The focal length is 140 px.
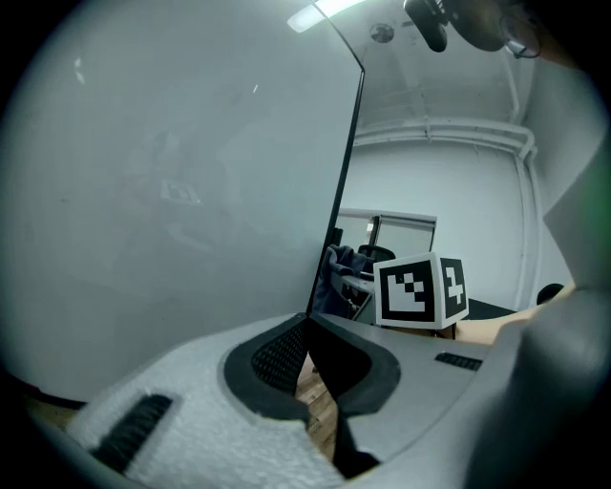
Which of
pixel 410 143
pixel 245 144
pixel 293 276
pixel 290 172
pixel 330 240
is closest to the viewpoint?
pixel 245 144

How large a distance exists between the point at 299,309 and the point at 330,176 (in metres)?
0.258

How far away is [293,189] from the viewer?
192mm

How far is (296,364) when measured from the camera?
82 millimetres

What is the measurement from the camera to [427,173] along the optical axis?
1.386 meters

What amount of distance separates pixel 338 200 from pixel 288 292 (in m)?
0.199

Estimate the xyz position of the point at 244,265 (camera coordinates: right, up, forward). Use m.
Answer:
(-0.074, -0.024, 0.167)

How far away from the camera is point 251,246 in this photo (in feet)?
0.546

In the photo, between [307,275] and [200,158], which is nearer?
[200,158]

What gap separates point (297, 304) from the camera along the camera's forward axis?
0.255 m

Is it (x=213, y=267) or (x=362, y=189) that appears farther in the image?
(x=362, y=189)

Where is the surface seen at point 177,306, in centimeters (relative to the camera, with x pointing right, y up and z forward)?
(-13.5, -6.4, 11.5)

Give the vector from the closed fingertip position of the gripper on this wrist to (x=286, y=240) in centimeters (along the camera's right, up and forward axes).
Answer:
(-3.5, 6.0, 9.5)

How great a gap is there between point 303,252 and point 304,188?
0.101 meters

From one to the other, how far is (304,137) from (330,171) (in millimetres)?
81

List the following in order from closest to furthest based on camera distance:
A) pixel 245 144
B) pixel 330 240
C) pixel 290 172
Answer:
pixel 245 144 → pixel 290 172 → pixel 330 240

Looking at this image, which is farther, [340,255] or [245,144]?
[340,255]

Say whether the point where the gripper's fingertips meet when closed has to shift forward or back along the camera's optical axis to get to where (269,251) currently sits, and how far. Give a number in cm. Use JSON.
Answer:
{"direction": "forward", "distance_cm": 7.8}

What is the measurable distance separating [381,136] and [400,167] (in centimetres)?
50.7

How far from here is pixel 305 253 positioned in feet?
0.794

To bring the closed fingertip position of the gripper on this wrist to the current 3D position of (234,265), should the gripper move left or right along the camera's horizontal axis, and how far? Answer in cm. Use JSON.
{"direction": "left", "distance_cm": 9.1}

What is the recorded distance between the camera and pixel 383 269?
137mm

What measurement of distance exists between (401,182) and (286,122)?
2032 mm

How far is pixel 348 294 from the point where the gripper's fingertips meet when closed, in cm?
10.6

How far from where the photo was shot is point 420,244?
1.476 m

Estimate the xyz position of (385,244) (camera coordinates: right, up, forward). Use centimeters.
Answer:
(105.6, 0.0, 177.1)

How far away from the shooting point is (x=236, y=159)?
0.128 metres
